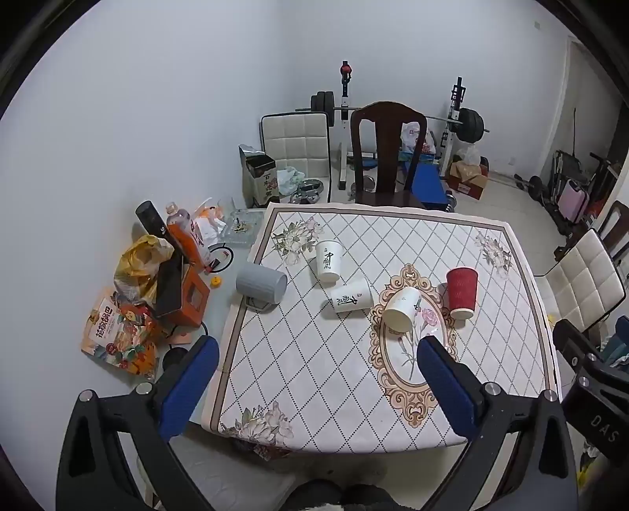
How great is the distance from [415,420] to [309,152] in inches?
54.06

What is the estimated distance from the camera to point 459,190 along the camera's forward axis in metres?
1.916

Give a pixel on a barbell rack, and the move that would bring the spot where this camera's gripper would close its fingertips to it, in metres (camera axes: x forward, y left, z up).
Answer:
[460,118], offset (1.371, -1.231, 1.299)

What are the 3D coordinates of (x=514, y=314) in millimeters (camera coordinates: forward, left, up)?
(487, -542, -131)

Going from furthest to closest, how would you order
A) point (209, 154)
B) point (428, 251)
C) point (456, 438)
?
point (209, 154) → point (428, 251) → point (456, 438)

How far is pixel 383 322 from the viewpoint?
1.718ft

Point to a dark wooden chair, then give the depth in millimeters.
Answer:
(387, 153), 1154 millimeters

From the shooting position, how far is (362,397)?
1.396ft

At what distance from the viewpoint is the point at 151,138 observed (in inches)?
19.16

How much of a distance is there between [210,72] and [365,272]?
3.122 feet

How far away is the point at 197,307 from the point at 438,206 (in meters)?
1.651

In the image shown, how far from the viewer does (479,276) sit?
0.572 m

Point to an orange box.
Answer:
(185, 303)

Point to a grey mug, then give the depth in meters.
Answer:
(260, 282), 0.524 meters

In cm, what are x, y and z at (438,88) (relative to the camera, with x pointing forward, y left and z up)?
(153.2, -110.5, 161.1)

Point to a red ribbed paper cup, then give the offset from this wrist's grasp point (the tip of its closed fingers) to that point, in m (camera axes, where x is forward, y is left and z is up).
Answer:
(461, 293), offset (0.350, -0.332, -0.027)

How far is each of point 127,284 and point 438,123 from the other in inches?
101.25

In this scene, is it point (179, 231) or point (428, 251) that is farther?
point (428, 251)

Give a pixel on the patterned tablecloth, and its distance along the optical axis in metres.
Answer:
(315, 374), 0.464 metres

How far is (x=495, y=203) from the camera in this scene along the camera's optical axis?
1845mm

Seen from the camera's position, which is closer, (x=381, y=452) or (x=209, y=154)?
(x=381, y=452)

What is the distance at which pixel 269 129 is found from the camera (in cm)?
123.7

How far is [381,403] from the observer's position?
0.414 m
